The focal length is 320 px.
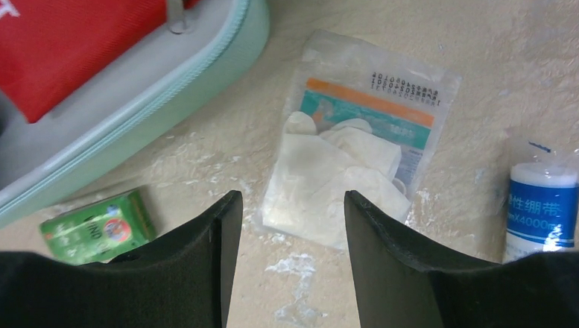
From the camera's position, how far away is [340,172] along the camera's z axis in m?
0.20

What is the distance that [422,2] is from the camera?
0.18 m

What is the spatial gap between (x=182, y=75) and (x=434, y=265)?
96 millimetres

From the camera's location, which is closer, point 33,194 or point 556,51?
point 33,194

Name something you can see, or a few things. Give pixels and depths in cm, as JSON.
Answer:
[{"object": "blue label", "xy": [544, 199], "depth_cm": 17.3}, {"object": "small green box", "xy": [97, 229], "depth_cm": 19.1}]

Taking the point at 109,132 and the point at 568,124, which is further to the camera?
the point at 568,124

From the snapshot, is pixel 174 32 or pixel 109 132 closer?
pixel 109 132

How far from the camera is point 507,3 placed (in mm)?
182

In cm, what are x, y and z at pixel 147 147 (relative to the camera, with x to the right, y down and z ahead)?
(-8.7, -1.0, 20.0)

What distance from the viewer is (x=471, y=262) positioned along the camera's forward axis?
0.07 metres

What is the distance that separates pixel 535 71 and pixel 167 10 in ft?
0.69

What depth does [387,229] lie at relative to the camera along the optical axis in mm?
97

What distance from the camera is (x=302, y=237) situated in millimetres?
201

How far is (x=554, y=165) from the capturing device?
0.569ft

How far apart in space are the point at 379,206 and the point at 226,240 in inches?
4.54

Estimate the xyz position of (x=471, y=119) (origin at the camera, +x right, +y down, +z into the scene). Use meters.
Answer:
(0.112, -0.027, 0.196)

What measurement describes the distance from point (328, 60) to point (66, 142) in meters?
0.16

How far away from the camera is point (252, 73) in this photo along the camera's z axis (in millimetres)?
191
